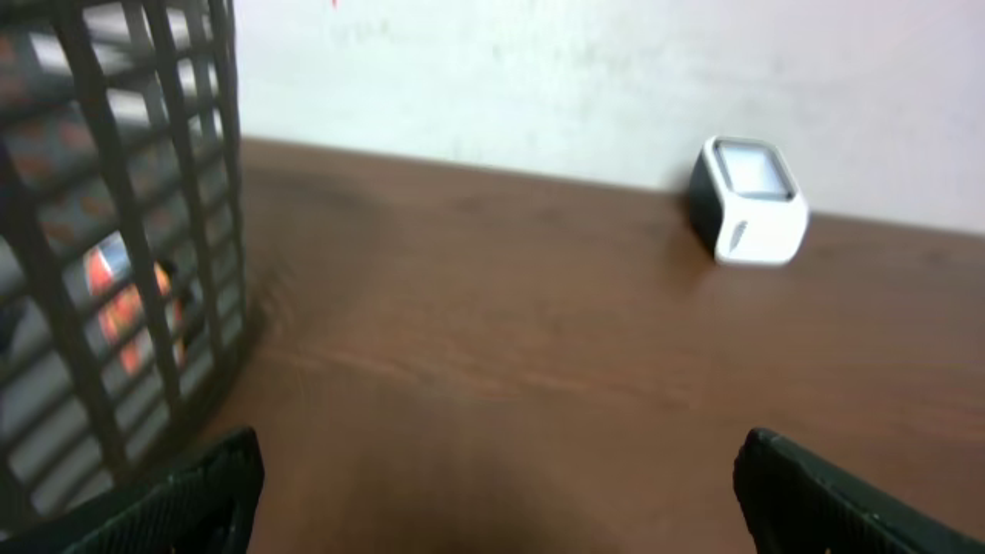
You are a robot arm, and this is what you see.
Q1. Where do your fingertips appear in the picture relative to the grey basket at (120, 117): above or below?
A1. Below

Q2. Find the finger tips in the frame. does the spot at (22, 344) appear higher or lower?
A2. Higher

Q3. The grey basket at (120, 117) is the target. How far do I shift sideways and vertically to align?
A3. Left by 126 millimetres / up by 47 millimetres

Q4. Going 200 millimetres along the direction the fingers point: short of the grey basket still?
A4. No

